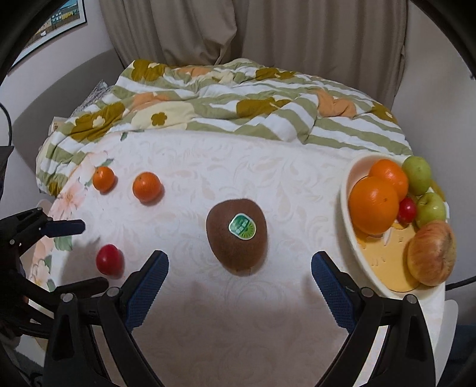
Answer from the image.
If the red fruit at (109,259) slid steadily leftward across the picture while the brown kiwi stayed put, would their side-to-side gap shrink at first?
No.
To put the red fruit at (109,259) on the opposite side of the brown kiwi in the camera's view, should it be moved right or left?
Right.
